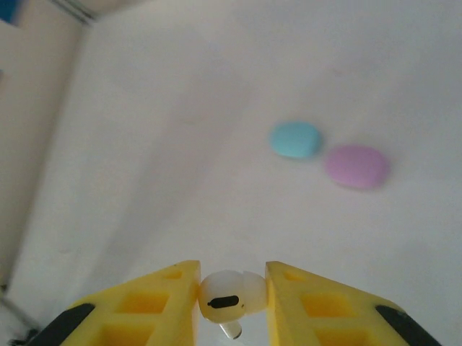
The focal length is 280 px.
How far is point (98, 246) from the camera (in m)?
0.503
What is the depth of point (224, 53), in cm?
45.1
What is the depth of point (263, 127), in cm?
38.0
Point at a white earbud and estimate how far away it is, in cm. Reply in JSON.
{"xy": [229, 295], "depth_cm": 8.1}
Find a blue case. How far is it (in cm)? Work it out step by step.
Pixel: (294, 139)
Edges: (269, 140), (321, 140)
Apparent size = 321 - 269 = 52 px
True size: about 6.0 cm
Depth = focal length * true size / apparent size = 280 * 6.0 / 52 = 32.3 cm
